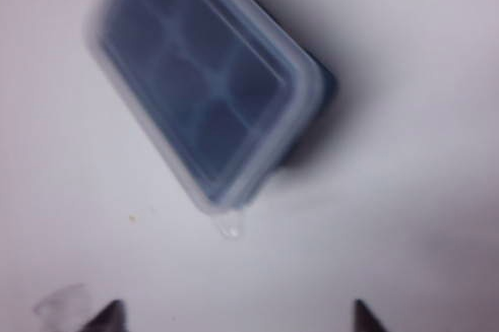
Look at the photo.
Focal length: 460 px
jaw tip to the lid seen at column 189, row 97 distance ... 3.7 inches
the tray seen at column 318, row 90 distance (gripper tips) ... 2.7 inches
